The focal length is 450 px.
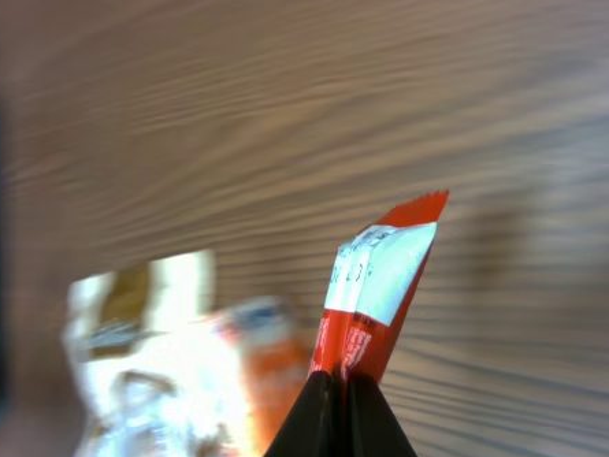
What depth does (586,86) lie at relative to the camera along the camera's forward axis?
16.0 centimetres

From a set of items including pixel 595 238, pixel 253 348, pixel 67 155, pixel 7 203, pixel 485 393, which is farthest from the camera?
pixel 7 203

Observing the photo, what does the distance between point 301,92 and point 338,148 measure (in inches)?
1.61

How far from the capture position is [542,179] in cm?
16.9

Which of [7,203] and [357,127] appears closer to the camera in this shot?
[357,127]

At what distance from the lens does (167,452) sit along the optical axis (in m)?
0.271

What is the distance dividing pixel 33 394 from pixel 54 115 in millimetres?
256

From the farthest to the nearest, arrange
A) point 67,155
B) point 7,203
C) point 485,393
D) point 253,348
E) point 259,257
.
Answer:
point 7,203 → point 67,155 → point 259,257 → point 253,348 → point 485,393

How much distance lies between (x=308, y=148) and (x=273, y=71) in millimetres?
53

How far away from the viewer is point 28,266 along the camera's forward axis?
0.439 metres

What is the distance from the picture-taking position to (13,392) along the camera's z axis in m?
0.459

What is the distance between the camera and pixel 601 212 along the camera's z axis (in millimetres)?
156

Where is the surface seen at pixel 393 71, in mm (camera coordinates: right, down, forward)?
(43, -75, 211)

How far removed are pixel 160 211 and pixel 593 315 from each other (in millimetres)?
266

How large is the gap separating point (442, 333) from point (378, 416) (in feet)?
0.440

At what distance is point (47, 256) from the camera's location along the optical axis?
41.6cm

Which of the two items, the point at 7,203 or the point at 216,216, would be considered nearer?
the point at 216,216

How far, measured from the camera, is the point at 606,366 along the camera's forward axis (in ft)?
0.506

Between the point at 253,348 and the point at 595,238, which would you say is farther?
the point at 253,348

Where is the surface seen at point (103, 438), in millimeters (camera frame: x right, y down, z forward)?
(-139, 146, 319)

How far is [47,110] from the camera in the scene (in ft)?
1.375

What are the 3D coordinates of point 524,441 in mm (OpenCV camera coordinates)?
(90, 87, 172)

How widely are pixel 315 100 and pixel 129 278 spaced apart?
19.4cm
